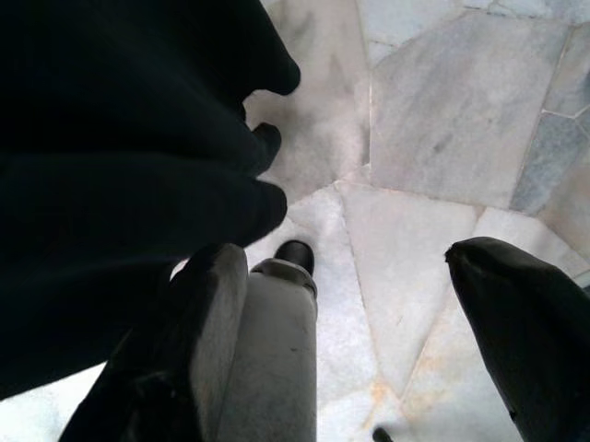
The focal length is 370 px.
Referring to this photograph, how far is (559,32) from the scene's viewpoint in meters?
0.58

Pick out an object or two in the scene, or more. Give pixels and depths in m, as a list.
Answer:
- marble floor (442, 119): 0.588 m

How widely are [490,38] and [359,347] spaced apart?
1.767ft

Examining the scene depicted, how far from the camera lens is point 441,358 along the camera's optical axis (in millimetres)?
617

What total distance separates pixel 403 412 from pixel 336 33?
63.6 centimetres

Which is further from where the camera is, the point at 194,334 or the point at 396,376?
the point at 396,376

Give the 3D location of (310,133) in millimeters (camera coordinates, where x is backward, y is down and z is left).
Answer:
(-595, -131, -26)

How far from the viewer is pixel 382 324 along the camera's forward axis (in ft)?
2.02

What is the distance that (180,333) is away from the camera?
0.201 feet

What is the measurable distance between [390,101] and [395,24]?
119 mm

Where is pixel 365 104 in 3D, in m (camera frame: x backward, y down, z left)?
(-0.589, -0.175, -0.113)

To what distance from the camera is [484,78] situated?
0.58 meters

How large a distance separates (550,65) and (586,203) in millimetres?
226

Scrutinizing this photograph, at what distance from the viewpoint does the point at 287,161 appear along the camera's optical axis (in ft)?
1.97

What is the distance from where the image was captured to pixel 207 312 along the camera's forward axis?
0.222 feet

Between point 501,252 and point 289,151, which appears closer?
point 501,252

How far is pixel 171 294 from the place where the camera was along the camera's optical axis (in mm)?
71
